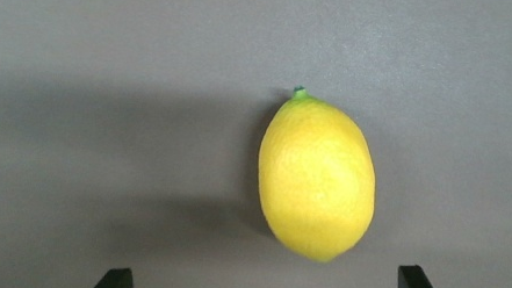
<question>open gripper how much for the lemon at x=315, y=166 in cm? Round it.</question>
<answer>That'd be about 6 cm.</answer>
